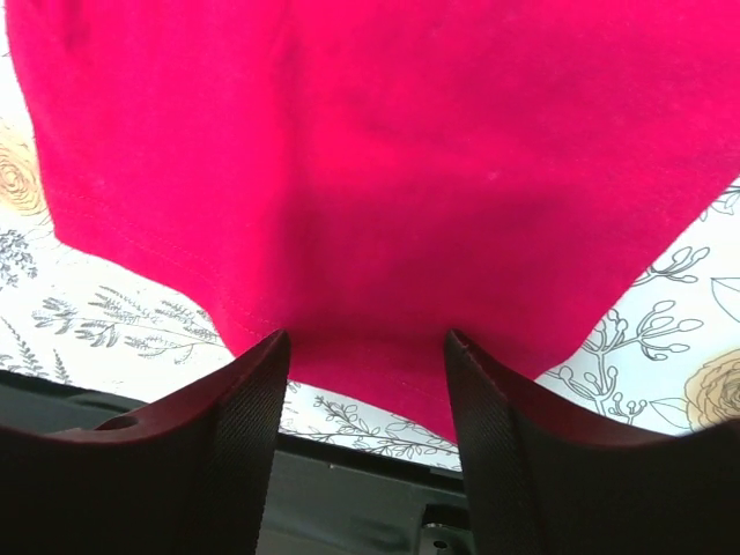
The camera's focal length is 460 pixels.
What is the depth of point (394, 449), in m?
0.18
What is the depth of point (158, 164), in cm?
14.3
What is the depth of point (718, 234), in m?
0.11
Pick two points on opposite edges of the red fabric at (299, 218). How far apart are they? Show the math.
True size ≈ 20.1 cm
Opposite edges: (54, 218), (695, 218)
Apparent size = 695 − 54 = 641 px
